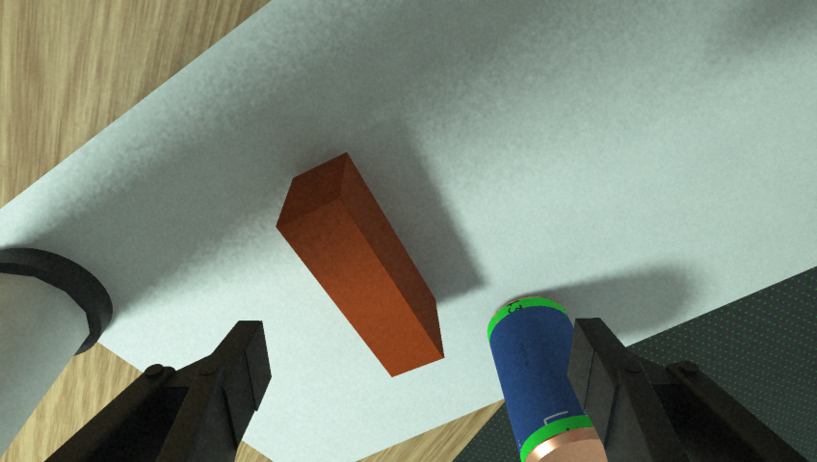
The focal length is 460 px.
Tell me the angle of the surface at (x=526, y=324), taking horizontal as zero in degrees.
90
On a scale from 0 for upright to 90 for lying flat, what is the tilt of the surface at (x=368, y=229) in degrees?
0
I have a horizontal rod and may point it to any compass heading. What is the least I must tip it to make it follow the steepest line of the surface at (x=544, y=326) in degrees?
90
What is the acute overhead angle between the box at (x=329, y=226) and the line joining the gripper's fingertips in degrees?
65
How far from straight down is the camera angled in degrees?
33
